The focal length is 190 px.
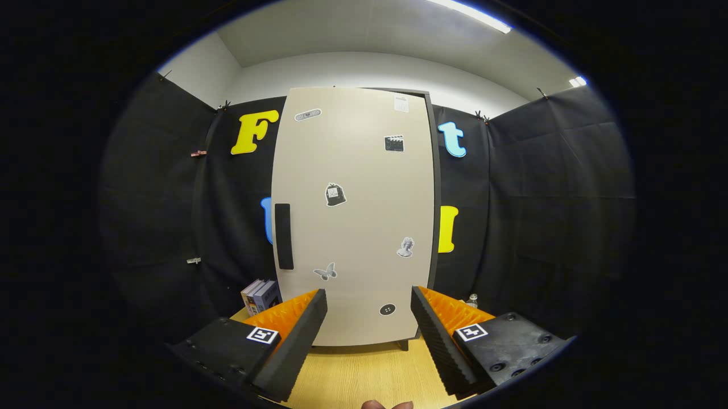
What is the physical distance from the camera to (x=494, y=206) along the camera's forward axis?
93.2 centimetres

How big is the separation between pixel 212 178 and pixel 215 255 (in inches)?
20.07

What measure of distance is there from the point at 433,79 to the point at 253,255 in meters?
1.701

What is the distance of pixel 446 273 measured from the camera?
96.4cm

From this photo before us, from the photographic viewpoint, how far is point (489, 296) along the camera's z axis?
89.0cm

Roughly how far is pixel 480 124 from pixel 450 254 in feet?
3.100

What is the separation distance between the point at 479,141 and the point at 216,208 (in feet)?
5.178

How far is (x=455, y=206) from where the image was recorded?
928 millimetres

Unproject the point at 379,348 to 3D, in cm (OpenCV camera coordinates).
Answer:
(3.9, 55.0, 48.2)

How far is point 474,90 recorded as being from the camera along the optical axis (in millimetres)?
941

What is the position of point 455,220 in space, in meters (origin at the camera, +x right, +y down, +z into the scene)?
(0.471, 0.055, 0.936)

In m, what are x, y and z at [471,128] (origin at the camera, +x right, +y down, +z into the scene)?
(0.626, -0.586, 0.902)

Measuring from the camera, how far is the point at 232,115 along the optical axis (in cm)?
76.8

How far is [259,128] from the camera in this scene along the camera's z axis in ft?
2.604

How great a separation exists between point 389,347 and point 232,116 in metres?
1.556

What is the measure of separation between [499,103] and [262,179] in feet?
5.841

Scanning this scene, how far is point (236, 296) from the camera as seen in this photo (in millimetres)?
818

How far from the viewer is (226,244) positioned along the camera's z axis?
79.9cm
